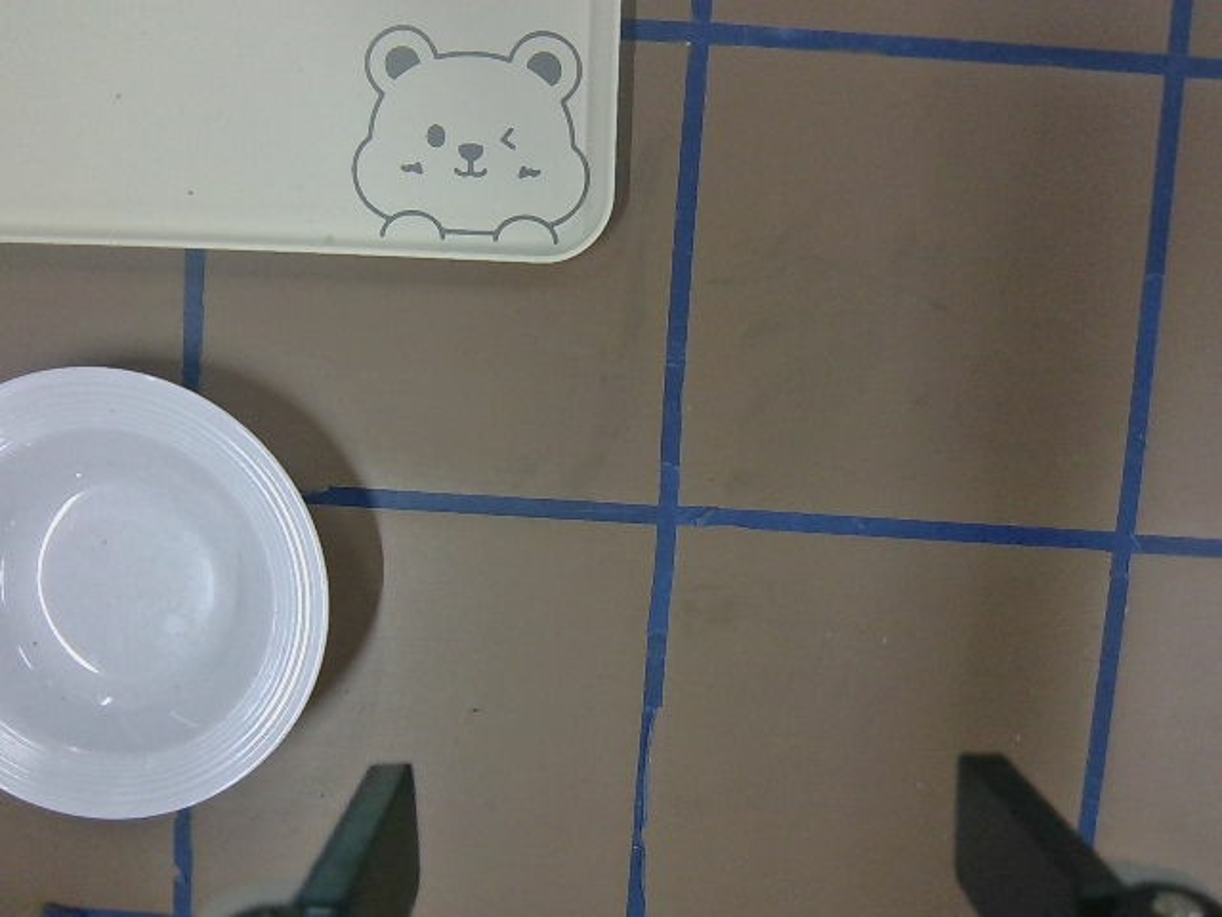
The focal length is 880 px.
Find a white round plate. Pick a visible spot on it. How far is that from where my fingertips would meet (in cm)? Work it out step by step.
Where the fingertips would meet: at (682, 784), depth ≈ 16.0 cm
White round plate: at (163, 574), depth ≈ 45.0 cm
Ahead = object depth - fingertip depth = 45.0 - 16.0 = 29.0 cm
Right of the fingertips ≈ -24.5 cm
Down from the fingertips ≈ 0.2 cm
Distance = √(ahead² + right² + down²) = √(29.0² + (-24.5)² + 0.2²) = 38.0 cm
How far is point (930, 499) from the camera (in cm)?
45.4
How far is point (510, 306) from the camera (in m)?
0.443
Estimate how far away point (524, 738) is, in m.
0.465
